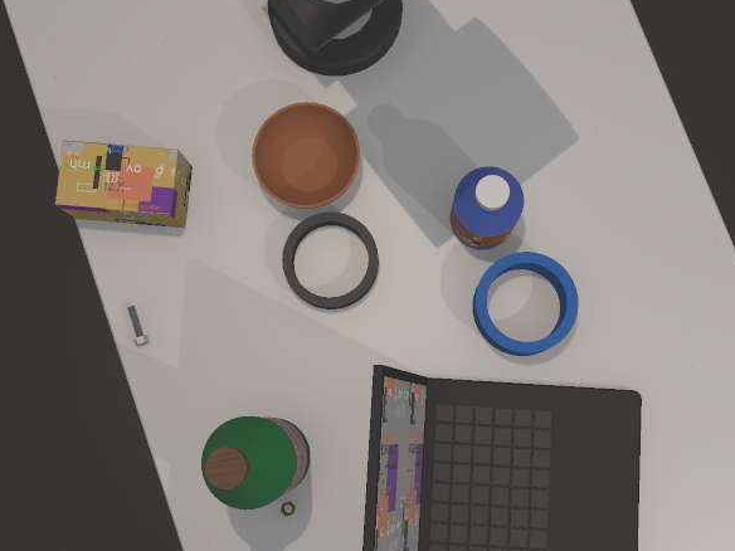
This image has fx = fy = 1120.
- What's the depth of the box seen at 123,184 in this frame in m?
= 1.072
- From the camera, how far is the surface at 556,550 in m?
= 1.079
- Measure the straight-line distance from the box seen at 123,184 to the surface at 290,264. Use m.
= 0.179
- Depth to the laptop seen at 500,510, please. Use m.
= 1.085
